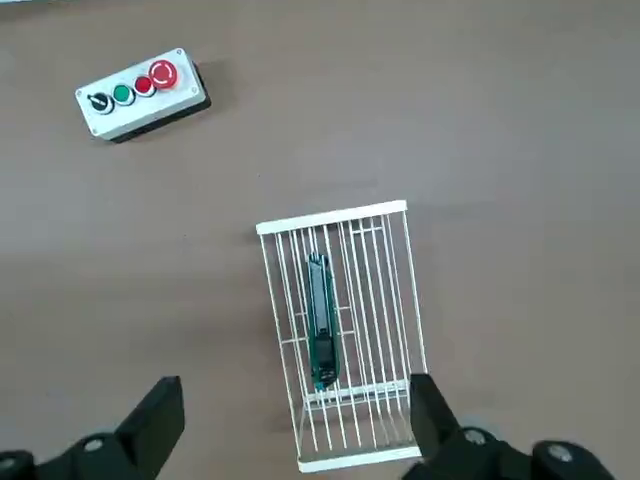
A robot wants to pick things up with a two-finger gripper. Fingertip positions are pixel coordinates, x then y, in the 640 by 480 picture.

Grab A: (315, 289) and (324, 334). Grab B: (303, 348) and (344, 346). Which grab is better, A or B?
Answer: B

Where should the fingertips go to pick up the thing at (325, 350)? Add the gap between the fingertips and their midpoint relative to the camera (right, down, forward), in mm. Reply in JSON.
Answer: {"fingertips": [[301, 327], [343, 324]], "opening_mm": 58, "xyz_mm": [2, 118, 540]}

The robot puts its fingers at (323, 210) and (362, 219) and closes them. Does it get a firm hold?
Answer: No

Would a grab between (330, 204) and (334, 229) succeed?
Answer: Yes

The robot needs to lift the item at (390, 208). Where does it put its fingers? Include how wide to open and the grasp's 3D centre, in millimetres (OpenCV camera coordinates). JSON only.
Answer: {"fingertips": [[328, 203], [333, 230]], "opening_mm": 34, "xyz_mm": [12, -30, 473]}

